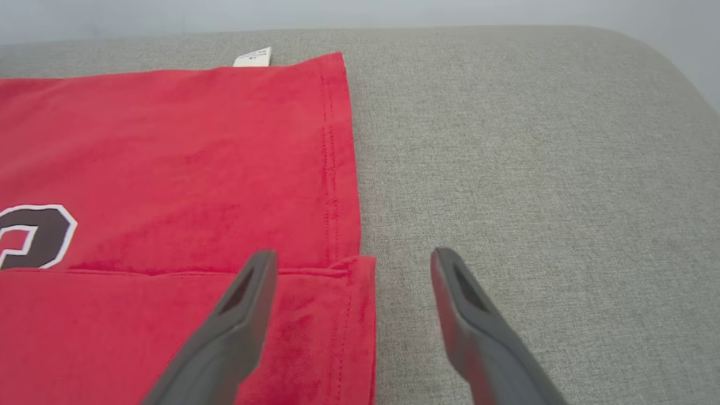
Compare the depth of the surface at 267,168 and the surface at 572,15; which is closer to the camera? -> The surface at 267,168.
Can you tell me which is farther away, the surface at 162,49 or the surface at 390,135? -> The surface at 162,49.
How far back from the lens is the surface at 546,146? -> Roughly 0.250 metres.
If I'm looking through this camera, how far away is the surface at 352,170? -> Roughly 0.228 metres.
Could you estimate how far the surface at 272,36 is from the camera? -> Roughly 0.341 metres.
